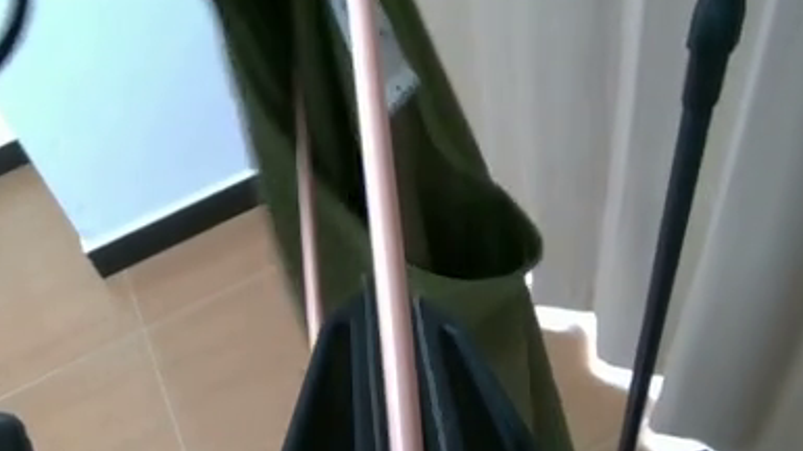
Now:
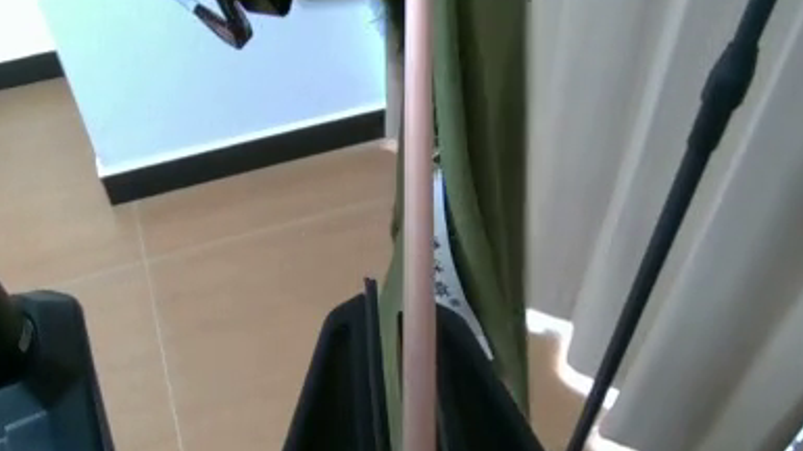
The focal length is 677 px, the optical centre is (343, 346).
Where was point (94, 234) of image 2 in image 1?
[89, 312]
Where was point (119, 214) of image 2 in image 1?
[112, 285]
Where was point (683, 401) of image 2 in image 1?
[737, 380]
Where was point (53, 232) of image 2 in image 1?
[49, 318]
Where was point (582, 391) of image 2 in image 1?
[622, 385]
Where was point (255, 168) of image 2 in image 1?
[240, 212]
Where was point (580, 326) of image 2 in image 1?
[604, 317]
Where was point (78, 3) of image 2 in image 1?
[27, 84]
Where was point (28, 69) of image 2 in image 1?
[0, 160]
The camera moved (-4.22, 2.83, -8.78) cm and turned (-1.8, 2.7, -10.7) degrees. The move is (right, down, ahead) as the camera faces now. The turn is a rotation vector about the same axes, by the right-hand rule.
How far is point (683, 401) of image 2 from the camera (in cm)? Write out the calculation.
Match in image 1: (737, 380)
Lens distortion: small
Without the rotation = (737, 380) rotated by (1.8, -2.7, 10.7) degrees = (684, 426)
Parallax in y = 426 - 401 = 25 px
Pixels from centre = 426 - 346 = 80 px
Depth = (focal length * move down - pixels from centre * move ahead) / parallax = (677 * 2.83 - 80 * (-8.78)) / 25 = (1915.91 - (-702.4)) / 25 = 2618.31 / 25 = 104.7 cm
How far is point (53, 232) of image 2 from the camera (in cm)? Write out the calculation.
Match in image 1: (49, 318)
Lens distortion: small
Without the rotation = (49, 318) rotated by (1.8, -2.7, 10.7) degrees = (22, 237)
Parallax in x = 22 - 53 = -31 px
Pixels from centre = 22 - 343 = -321 px
Depth = (focal length * move right - pixels from centre * move ahead) / parallax = (677 * (-4.22) - (-321) * (-8.78)) / (-31) = (-2856.94 - 2818.38) / (-31) = -5675.32 / (-31) = 183.1 cm
